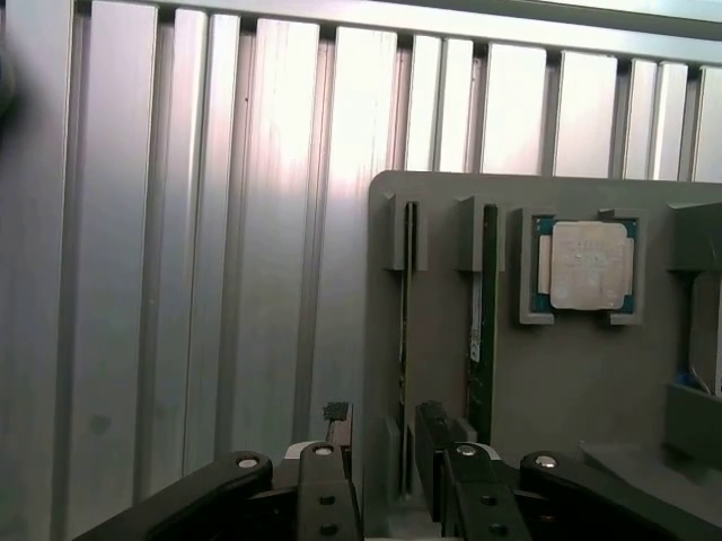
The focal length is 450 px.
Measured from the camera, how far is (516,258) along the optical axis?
0.222 meters

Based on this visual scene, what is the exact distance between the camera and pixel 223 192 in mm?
225

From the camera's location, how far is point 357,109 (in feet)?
0.749

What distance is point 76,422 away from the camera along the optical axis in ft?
0.728

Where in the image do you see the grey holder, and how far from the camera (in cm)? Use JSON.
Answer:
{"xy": [442, 339], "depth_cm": 22.6}

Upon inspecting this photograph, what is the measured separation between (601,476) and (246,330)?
0.571 feet

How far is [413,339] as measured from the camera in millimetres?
225

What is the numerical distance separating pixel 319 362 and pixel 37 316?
0.469 feet

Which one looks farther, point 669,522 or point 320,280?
point 320,280

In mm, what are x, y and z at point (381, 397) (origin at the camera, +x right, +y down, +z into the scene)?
(11, 62, 226)

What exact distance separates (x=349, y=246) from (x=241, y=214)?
5.7 cm

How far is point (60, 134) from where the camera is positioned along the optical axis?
21.9 cm

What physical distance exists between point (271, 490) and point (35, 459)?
0.196 metres

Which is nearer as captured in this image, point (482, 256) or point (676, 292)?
point (482, 256)

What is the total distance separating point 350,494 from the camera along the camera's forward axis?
0.086 m

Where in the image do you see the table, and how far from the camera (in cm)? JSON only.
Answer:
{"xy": [225, 224], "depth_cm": 22.6}

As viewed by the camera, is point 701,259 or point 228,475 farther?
point 701,259

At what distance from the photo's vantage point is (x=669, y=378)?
23.4 centimetres

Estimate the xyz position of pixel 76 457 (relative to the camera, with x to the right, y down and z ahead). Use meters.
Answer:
(-0.144, 0.092, 0.222)
